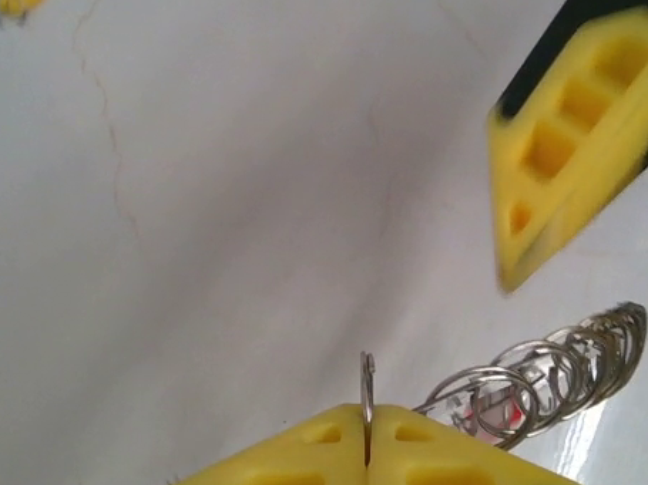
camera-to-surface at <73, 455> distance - 29.2cm.
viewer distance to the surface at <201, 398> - 30.4cm.
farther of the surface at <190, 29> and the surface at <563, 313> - The surface at <190, 29>.
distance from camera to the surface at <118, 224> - 33.9cm.
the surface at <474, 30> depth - 40.8cm.
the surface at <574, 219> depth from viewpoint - 13.0cm.
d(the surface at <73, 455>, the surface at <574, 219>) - 27.1cm.
